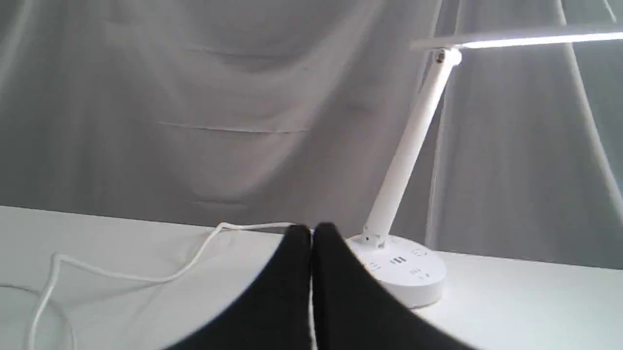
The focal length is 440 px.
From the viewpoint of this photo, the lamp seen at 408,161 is 1.9 ft away.
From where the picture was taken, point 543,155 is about 4.6 ft away.
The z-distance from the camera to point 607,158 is 4.6 ft.
